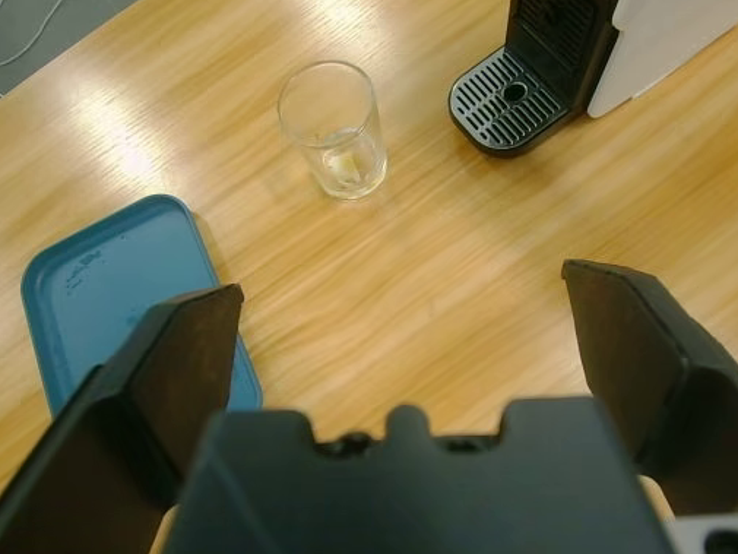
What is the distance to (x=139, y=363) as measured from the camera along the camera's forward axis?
80 mm

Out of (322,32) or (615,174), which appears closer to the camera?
(615,174)

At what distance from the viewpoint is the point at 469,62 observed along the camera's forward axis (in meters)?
0.413

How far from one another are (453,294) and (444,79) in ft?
0.669

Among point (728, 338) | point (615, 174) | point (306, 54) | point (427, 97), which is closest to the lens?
point (728, 338)

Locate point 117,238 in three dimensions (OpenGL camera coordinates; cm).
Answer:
(-23.0, 3.4, -42.2)

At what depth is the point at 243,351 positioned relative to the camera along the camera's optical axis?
365 mm

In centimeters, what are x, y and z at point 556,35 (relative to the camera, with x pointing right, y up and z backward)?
(13.5, 17.3, -31.8)

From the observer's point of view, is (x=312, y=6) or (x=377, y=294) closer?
(x=377, y=294)

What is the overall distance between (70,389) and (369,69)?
0.391 metres

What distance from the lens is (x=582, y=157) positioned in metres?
0.365

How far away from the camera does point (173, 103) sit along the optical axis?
459 mm

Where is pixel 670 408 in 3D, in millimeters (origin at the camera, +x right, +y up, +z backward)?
(53, -23, -71)

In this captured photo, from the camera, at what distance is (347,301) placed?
367 mm

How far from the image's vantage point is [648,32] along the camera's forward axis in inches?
11.56

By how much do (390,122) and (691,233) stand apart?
0.887ft

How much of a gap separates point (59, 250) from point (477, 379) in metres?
0.392

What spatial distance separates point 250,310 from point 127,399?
31.2 centimetres

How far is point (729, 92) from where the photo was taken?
358 millimetres

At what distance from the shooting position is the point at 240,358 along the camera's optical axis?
36.4 centimetres

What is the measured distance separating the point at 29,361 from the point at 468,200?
41.4 cm

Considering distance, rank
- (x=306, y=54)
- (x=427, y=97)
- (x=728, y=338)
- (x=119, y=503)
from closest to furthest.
(x=119, y=503)
(x=728, y=338)
(x=427, y=97)
(x=306, y=54)
